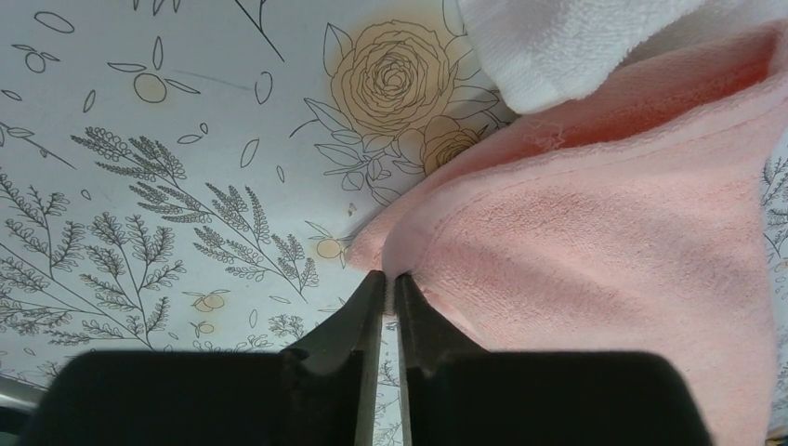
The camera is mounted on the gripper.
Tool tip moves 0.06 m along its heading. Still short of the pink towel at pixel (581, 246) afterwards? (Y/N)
N
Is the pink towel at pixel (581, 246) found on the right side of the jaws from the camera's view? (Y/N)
Y
